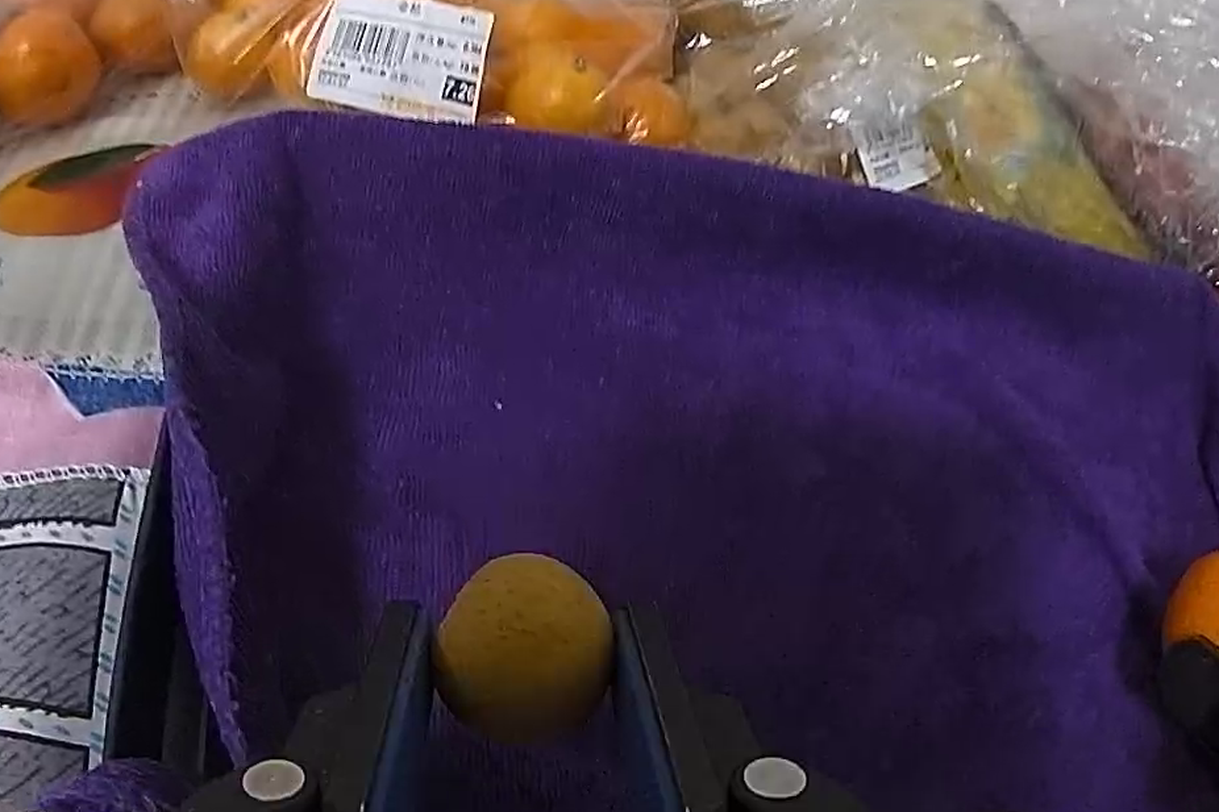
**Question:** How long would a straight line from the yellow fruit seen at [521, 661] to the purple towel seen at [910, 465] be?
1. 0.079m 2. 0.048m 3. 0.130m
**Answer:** 3

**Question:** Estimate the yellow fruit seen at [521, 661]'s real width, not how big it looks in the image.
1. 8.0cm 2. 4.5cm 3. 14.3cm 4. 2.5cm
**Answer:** 4

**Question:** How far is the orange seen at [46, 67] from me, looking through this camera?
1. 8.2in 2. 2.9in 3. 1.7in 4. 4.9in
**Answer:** 1

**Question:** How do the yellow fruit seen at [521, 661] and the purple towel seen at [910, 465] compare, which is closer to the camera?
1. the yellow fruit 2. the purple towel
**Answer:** 1

